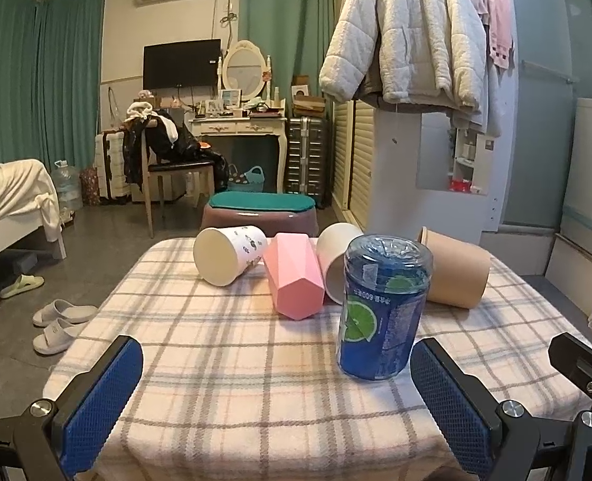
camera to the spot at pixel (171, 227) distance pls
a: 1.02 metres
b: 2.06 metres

b

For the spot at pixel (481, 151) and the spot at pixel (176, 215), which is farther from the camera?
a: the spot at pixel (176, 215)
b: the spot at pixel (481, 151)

a

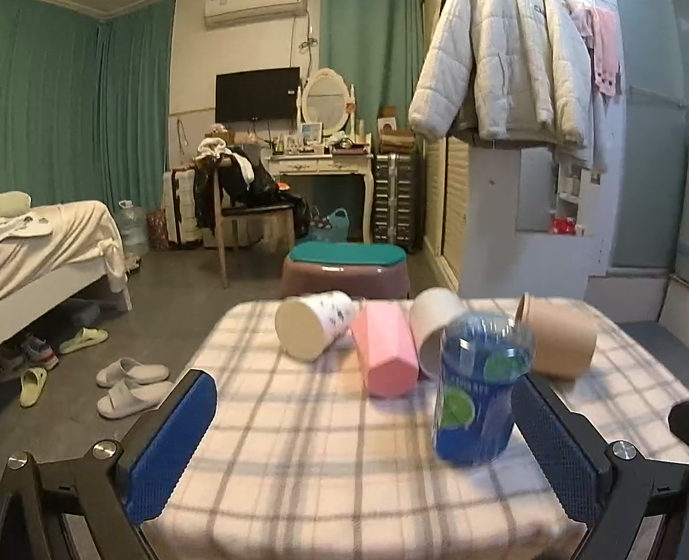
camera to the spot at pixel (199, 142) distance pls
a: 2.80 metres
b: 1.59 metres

a

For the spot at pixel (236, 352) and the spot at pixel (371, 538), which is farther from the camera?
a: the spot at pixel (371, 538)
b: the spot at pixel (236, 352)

b

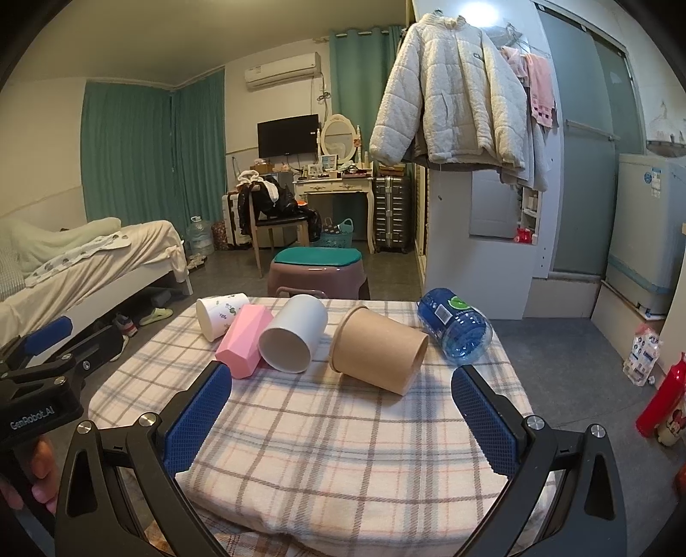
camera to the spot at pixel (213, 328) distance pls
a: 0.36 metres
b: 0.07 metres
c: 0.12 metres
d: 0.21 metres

a

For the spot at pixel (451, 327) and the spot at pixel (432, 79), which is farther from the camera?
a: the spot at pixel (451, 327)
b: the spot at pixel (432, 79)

b

